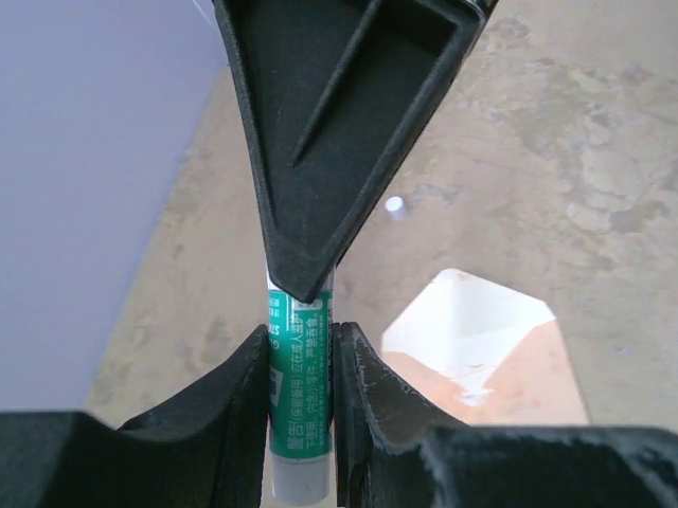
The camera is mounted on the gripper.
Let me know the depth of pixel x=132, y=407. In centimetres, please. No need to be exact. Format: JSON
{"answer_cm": 54}
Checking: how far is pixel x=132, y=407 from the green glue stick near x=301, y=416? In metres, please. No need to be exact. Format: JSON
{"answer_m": 0.50}
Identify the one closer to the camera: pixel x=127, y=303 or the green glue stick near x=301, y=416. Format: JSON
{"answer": "green glue stick near x=301, y=416"}
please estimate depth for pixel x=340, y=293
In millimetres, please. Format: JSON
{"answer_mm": 500}
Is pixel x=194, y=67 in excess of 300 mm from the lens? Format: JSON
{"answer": true}
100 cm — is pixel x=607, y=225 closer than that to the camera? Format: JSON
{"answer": true}
